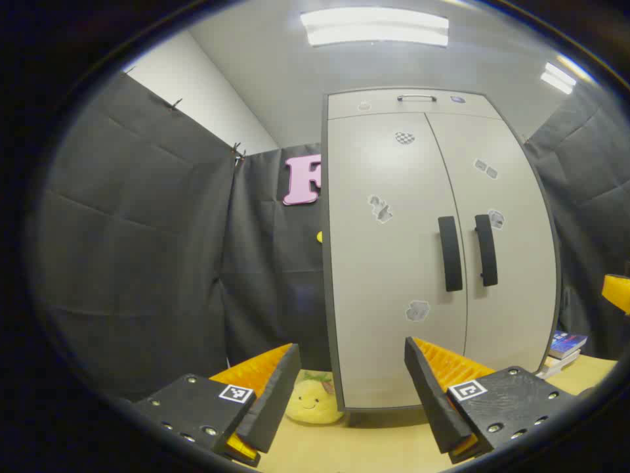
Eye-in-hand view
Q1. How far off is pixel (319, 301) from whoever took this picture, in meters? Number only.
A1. 0.914

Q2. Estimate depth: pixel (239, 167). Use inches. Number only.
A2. 48.1

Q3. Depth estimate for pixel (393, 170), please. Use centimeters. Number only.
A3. 40.2

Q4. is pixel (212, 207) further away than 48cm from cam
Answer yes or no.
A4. Yes.

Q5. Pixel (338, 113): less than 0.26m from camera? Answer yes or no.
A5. No.

